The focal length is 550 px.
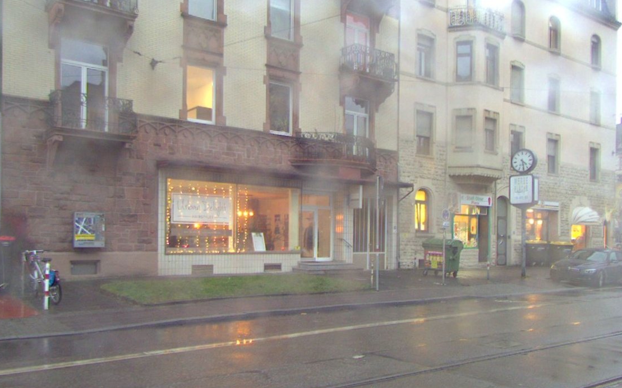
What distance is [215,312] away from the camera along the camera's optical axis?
419 inches

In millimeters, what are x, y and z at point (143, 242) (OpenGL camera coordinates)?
(-5419, -1489, -17368)

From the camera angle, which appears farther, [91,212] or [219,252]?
[219,252]

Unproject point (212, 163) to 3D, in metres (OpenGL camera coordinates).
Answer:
(-3.29, 0.97, -18.17)

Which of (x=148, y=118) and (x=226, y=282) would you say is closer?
(x=226, y=282)

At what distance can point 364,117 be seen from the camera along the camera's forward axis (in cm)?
2458

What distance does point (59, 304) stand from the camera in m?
10.5

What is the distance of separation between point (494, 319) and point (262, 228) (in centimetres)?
1509

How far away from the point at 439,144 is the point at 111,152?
1615cm

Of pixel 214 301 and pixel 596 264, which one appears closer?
pixel 214 301

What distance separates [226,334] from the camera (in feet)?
63.1

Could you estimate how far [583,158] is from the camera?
36.6m

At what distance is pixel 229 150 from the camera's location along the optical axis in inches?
774

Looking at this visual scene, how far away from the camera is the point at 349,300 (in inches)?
523

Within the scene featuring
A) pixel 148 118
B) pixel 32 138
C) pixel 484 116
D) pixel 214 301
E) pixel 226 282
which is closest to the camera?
pixel 214 301

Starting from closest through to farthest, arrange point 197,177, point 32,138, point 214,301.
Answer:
point 214,301 < point 32,138 < point 197,177

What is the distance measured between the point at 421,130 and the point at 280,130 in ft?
27.7

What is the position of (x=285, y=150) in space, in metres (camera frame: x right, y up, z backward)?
(-1.01, 1.61, -21.34)

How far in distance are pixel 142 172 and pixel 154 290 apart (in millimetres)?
6449

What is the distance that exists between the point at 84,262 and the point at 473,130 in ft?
61.9

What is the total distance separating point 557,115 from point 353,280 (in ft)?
78.5

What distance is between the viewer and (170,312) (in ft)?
33.7

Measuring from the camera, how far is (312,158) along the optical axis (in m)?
21.5
